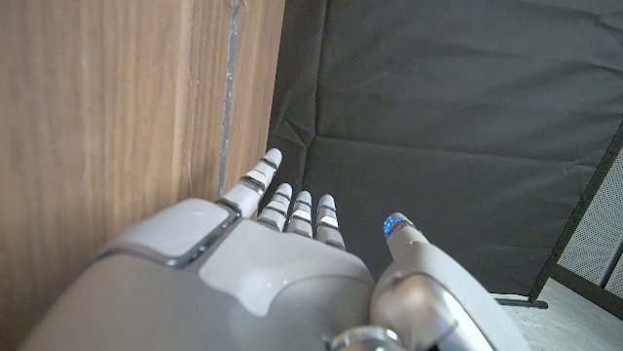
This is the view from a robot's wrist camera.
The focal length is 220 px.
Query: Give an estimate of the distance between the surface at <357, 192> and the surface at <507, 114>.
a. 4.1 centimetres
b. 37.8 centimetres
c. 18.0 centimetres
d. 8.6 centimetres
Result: b
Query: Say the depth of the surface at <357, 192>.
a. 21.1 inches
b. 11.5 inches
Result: a
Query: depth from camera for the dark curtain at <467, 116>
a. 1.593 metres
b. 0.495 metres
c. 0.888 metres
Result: b
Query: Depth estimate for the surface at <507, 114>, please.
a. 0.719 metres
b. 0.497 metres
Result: b
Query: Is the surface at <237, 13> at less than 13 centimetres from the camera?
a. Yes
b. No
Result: b
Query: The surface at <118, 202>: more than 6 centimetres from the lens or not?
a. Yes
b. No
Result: a
